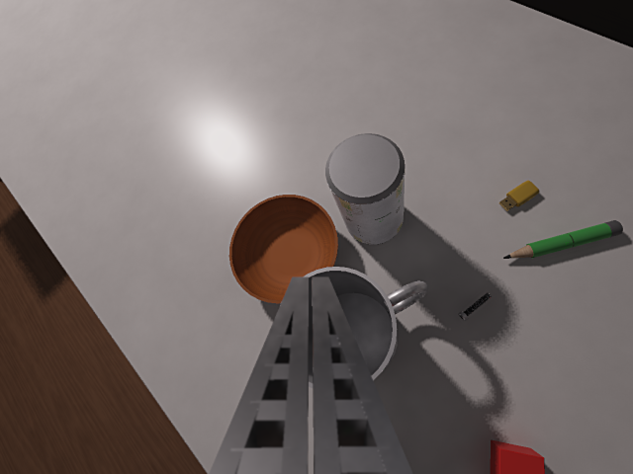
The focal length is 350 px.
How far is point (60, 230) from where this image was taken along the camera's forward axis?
50.0cm

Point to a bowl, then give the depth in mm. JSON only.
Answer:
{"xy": [281, 245], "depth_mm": 413}

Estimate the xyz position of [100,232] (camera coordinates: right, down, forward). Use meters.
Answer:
(-0.297, -0.006, 0.483)

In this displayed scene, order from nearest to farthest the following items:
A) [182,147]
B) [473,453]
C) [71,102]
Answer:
[473,453], [182,147], [71,102]

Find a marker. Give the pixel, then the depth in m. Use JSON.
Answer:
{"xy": [569, 240], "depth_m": 0.336}

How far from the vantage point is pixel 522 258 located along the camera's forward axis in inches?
13.95

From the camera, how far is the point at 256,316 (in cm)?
39.7

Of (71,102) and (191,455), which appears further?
(191,455)

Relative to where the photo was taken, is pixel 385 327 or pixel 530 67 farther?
pixel 530 67

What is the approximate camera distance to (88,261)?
0.47 m

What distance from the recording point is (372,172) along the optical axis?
0.937ft

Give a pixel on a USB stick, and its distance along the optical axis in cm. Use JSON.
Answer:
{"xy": [519, 196], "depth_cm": 36.5}

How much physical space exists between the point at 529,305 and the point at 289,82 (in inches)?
15.88

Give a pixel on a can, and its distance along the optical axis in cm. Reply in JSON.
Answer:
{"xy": [368, 187], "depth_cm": 28.2}

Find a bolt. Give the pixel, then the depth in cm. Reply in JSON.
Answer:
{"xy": [474, 306], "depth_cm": 34.4}

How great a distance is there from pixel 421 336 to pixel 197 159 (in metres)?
0.36

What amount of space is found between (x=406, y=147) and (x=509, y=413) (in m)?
0.29

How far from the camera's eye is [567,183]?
367mm

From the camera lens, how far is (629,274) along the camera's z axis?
1.081 ft

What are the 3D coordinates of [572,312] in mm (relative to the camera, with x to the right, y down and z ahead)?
(240, 71, 330)

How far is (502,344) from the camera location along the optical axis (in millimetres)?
335

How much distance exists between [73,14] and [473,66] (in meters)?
0.71

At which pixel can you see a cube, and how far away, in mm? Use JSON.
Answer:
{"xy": [514, 459], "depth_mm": 280}
